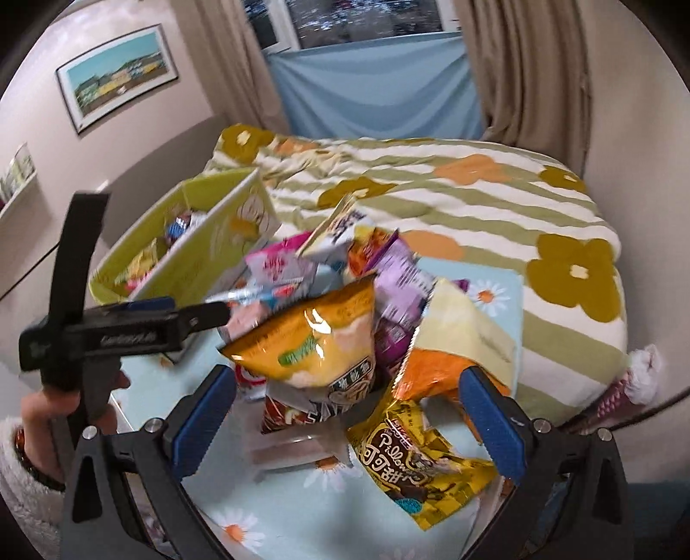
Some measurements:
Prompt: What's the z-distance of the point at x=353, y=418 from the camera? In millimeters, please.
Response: 229

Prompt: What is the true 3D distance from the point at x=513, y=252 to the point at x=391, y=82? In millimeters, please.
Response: 1224

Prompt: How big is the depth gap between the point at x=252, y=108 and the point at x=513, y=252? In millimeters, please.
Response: 742

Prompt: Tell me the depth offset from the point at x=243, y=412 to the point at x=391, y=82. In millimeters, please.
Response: 879

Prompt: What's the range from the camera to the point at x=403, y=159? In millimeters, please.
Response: 947

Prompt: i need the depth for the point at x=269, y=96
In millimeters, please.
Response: 1220

